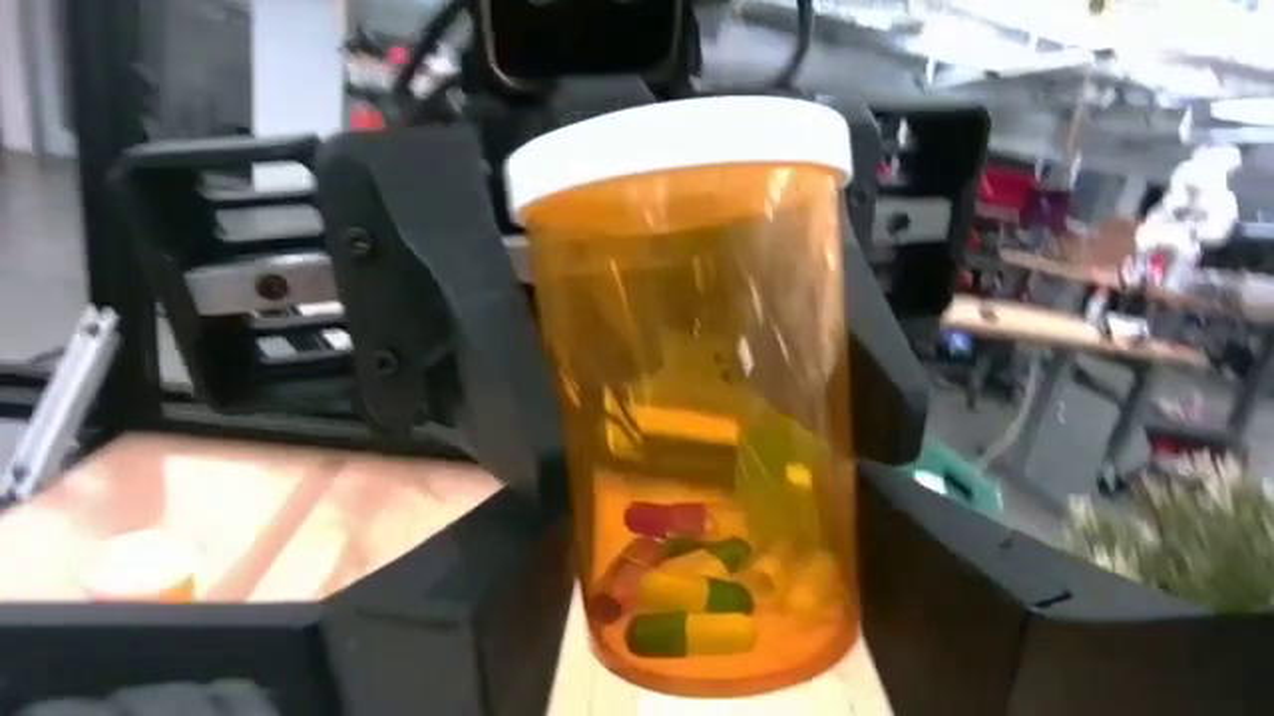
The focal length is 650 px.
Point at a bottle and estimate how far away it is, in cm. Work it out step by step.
Location: (695, 398)
Opposite edges: (565, 447), (850, 412)
Apparent size = √((850 - 565)² + (447 - 412)²) = 287 px
Physical size ≈ 3.8 cm
Distance from the camera = focal length × physical size / apparent size = 650 × 3.8 / 287 = 8.6 cm
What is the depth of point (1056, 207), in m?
3.778
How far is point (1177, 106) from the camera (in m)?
3.701
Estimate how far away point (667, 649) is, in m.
0.079
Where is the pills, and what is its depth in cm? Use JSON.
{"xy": [667, 577], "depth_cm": 8.0}
